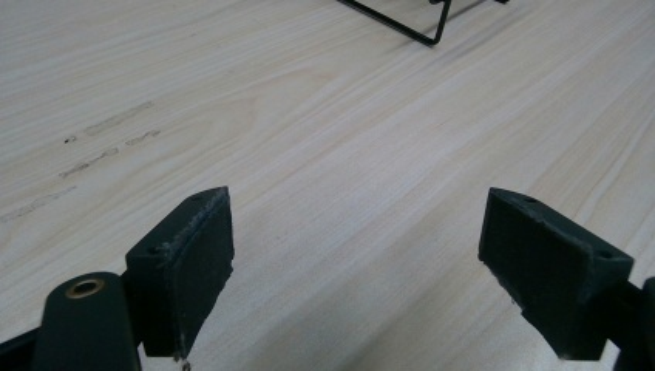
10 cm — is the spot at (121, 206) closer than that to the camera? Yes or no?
no
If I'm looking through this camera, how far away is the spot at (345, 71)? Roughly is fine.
approx. 23 cm
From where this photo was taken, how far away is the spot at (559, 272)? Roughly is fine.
approx. 7 cm
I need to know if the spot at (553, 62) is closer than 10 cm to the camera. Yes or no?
no
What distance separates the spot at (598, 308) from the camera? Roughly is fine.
approx. 7 cm
